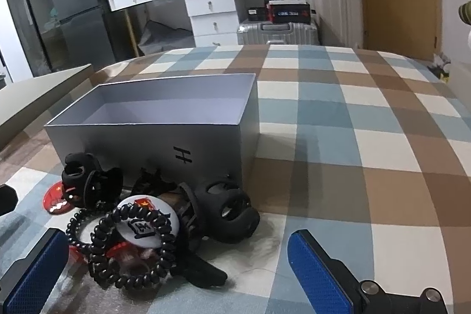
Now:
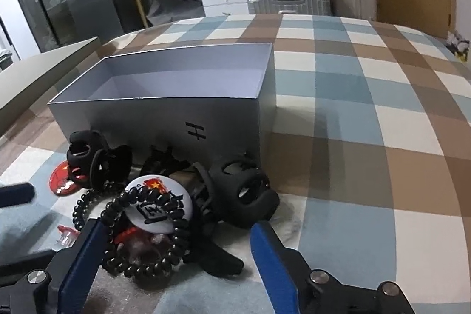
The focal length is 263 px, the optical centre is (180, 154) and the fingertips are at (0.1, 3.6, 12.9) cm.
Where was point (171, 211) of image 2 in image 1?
[159, 227]
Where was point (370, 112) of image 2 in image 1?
[349, 136]
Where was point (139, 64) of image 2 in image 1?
[130, 93]
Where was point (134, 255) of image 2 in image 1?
[125, 268]
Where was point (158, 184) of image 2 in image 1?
[147, 203]
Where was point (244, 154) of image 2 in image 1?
[227, 176]
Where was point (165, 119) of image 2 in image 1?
[154, 144]
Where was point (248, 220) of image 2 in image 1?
[231, 236]
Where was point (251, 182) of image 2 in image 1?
[233, 202]
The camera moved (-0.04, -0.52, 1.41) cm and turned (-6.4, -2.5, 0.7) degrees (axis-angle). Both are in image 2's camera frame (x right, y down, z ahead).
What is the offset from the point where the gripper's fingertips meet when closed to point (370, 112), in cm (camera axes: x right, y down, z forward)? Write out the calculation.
Match in image 1: (349, 136)
Lens distortion: too large to triangulate
Depth by eye: about 19.9 cm
Right of the camera: about 18.0 cm
Down from the camera: about -4.0 cm
From the fingertips = (right, down, depth) - fingertips = (18.0, -4.0, 19.9) - (0.1, 3.6, 12.9) = (17.9, -7.6, 7.0) cm
Is that point where the fingertips would close? no
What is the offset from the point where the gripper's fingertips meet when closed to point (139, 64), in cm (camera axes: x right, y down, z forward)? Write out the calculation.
Match in image 1: (130, 93)
Lens distortion: small
Without the rotation = (130, 93) rotated by (6.4, 2.5, -0.7) degrees = (139, 62)
Disparity in y = 62 - 64 = -2 px, too small to triangulate
Depth by eye: about 26.3 cm
Right of the camera: about -4.3 cm
Down from the camera: about -9.5 cm
From the fingertips = (right, down, depth) - fingertips = (-4.3, -9.5, 26.3) - (0.1, 3.6, 12.9) = (-4.4, -13.1, 13.4) cm
Is that point where the fingertips would close? no
